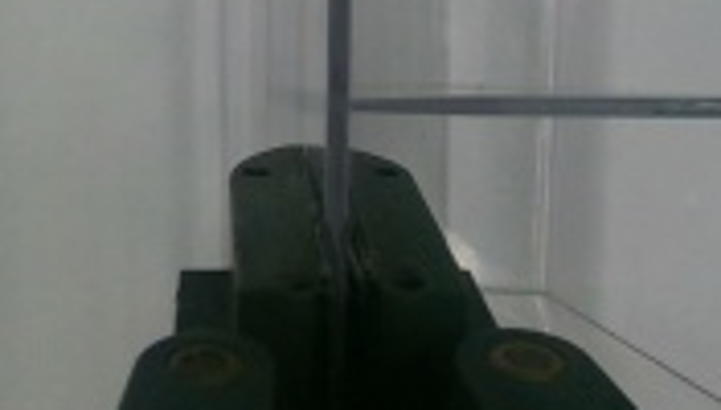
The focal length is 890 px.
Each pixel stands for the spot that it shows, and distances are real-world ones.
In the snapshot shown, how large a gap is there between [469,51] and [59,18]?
0.096 m

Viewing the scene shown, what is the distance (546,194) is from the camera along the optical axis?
22.8 cm

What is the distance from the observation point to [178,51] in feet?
0.611

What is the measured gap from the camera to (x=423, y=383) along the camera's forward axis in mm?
81

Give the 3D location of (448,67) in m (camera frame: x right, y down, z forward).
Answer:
(0.020, -0.033, 0.216)

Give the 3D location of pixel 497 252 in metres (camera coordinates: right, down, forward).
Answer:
(0.033, 0.011, 0.227)

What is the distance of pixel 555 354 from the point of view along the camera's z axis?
0.250ft

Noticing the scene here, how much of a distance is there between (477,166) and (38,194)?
10.4 centimetres

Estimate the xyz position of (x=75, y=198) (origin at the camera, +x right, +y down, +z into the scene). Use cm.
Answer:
(-6.0, -0.1, 18.1)

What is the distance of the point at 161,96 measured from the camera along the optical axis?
0.609 ft

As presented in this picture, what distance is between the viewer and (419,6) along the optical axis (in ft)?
0.695

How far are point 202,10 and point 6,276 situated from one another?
2.75 inches

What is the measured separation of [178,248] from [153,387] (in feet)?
0.408

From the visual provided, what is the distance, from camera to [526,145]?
0.225m

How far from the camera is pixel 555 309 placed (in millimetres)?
235

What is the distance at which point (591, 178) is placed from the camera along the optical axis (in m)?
0.231
